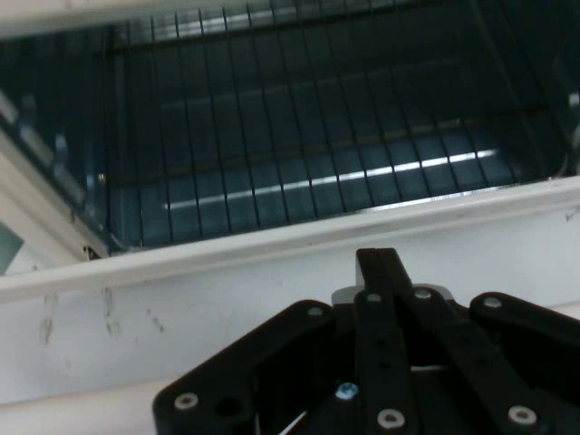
What's the z-distance of the point at (44, 14) from the camera in cm? Tell me briefly.
=> Its depth is about 22.6 centimeters.
Depth of the point at (430, 99) from the viewer in cm? Tell me briefly.
=> The depth is 48.3 centimeters.
From the camera's point of view, is the point at (214, 88) more than 120 centimeters away? True or false?
=> false
The point at (44, 14) from the point at (389, 278), distance in cm? Tell me briefly.
=> Around 17.6 centimeters.
how much further is the point at (389, 278) than the point at (345, 333) from the cam
Report lengths in cm. Tell me briefly.
=> Close to 2.2 centimeters.
From this vantage point, how far off is the point at (488, 91) in cm? Tell me briefly.
=> Somewhere near 48.2 centimeters.
